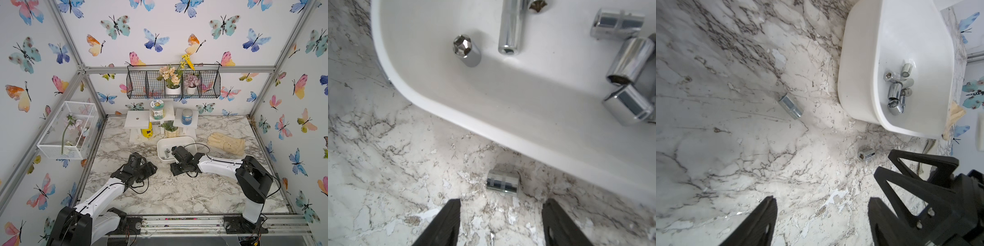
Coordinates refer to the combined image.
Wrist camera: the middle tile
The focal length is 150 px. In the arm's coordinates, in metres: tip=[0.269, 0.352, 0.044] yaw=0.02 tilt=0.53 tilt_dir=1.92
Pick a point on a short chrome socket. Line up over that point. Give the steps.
Short chrome socket: pixel (502, 182)
Going straight down, the gripper lands at: (503, 195)
Error right in the picture ≈ -0.001 m
Error up in the picture ≈ 0.009 m
Picture right, in the arm's axes = (cos(yaw), sin(yaw)) = (cos(0.02), sin(0.02)) = (1.000, 0.020)
Picture up, in the arm's axes = (-sin(yaw), cos(yaw)) = (-0.020, 1.000)
Move = error right × picture right + error up × picture up = -0.001 × (1.000, 0.020) + 0.009 × (-0.020, 1.000) = (-0.001, 0.009) m
New position = tip + move = (0.269, 0.352) + (-0.001, 0.009) = (0.268, 0.361) m
Length of the move = √((-0.001)² + 0.009²) = 0.009 m
Lined up already (within 0.02 m)? 0.009 < 0.02, so yes
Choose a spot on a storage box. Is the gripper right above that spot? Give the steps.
Storage box: pixel (443, 116)
Going straight down, the gripper lands at: (503, 195)
Error right in the picture ≈ -0.019 m
Error up in the picture ≈ 0.052 m
Picture right, in the arm's axes = (cos(yaw), sin(yaw)) = (cos(0.02), sin(0.02)) = (1.000, 0.020)
Picture up, in the arm's axes = (-sin(yaw), cos(yaw)) = (-0.020, 1.000)
Move = error right × picture right + error up × picture up = -0.019 × (1.000, 0.020) + 0.052 × (-0.020, 1.000) = (-0.020, 0.052) m
New position = tip + move = (0.269, 0.352) + (-0.020, 0.052) = (0.249, 0.404) m
Length of the move = √((-0.020)² + 0.052²) = 0.056 m
Lined up (within 0.02 m)? 0.056 ≥ 0.02, so no
